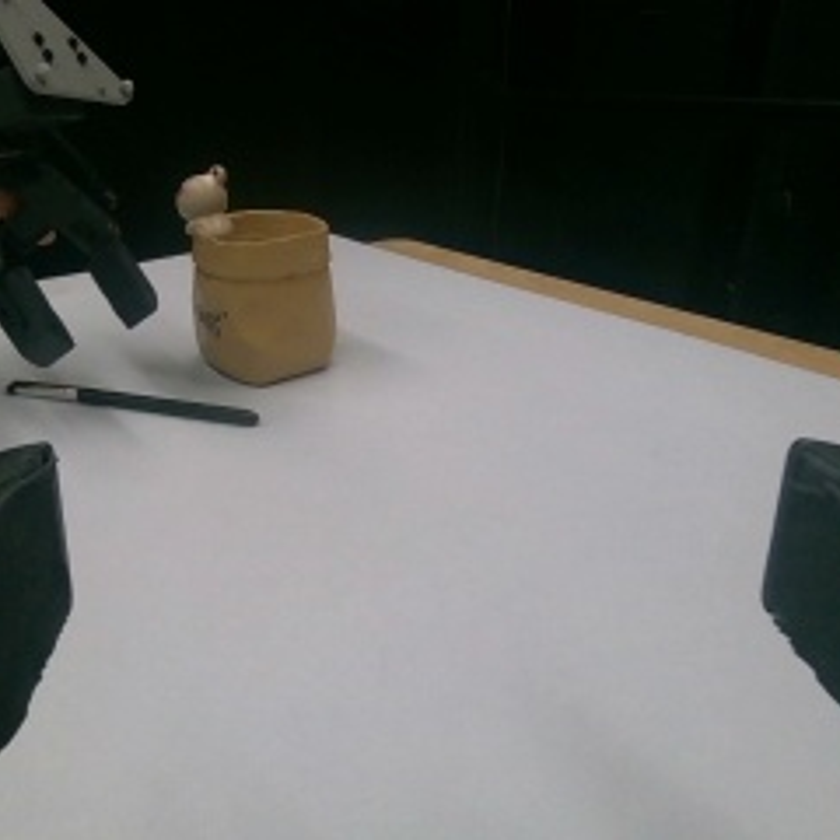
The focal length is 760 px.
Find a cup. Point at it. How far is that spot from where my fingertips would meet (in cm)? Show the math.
Where the fingertips would meet: at (405, 464), depth: about 11.2 cm
Cup: at (260, 253), depth: about 37.2 cm
Ahead = object depth - fingertip depth = 37.2 - 11.2 = 26.0 cm
Right of the fingertips: about -5.0 cm
Down from the fingertips: about -8.8 cm
Total distance = sqrt(ahead^2 + right^2 + down^2) = sqrt(26.0^2 + (-5.0)^2 + (-8.8)^2) = 27.9 cm
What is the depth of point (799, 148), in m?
1.334
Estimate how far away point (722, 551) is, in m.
0.263
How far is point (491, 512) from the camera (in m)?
0.290
